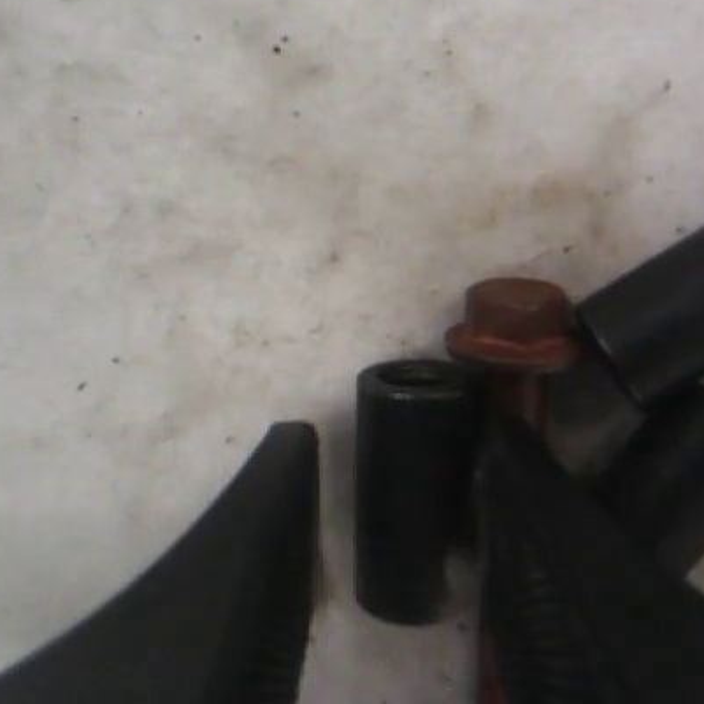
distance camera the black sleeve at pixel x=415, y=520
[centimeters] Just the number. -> 11.8
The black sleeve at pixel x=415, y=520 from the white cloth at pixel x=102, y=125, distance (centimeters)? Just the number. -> 7.2
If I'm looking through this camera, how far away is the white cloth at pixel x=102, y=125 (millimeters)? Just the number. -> 127
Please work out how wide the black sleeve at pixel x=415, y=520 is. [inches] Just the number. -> 0.6
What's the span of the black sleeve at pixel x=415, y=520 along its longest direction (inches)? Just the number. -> 1.4
